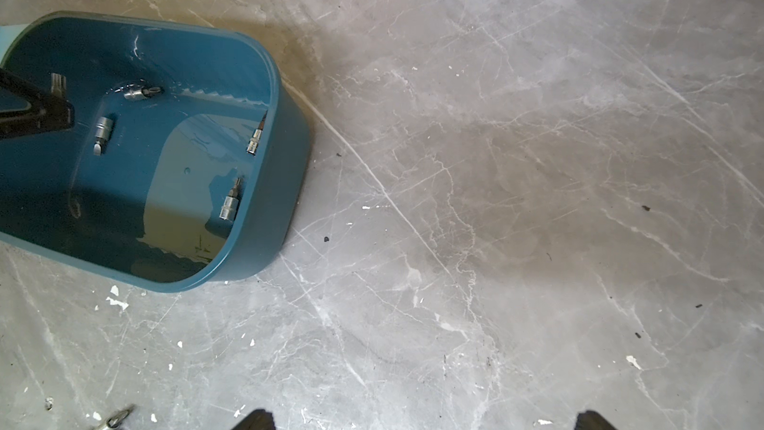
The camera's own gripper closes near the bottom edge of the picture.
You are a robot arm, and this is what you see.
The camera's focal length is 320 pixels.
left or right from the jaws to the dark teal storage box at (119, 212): Left.
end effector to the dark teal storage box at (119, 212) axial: 205 millimetres.
